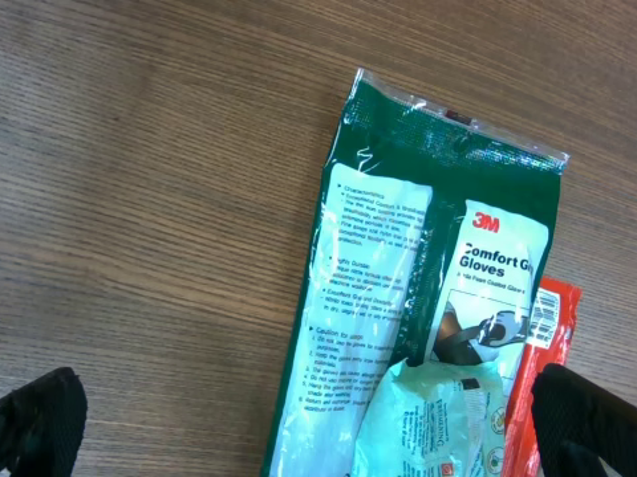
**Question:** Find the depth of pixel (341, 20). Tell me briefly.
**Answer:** In this image, the depth of pixel (341, 20) is roughly 21.3 centimeters.

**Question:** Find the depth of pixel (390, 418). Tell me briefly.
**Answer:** In this image, the depth of pixel (390, 418) is roughly 18.0 centimeters.

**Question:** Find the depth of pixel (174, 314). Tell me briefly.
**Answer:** In this image, the depth of pixel (174, 314) is roughly 19.4 centimeters.

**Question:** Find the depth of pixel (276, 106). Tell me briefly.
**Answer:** In this image, the depth of pixel (276, 106) is roughly 20.5 centimeters.

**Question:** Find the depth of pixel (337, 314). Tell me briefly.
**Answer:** In this image, the depth of pixel (337, 314) is roughly 19.8 centimeters.

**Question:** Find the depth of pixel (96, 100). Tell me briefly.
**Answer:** In this image, the depth of pixel (96, 100) is roughly 18.3 centimeters.

